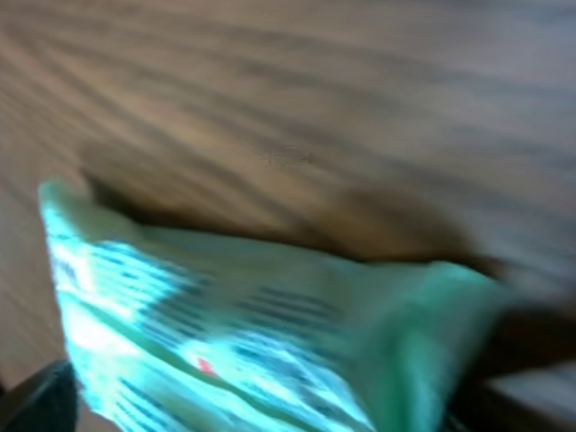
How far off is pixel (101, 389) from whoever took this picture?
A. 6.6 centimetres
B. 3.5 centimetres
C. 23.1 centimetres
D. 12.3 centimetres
D.

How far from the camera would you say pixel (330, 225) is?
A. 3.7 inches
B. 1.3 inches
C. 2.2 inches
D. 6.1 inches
A.

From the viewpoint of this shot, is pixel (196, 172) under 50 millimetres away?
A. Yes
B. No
B.

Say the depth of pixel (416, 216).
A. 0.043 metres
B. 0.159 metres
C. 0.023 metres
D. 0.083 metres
D.

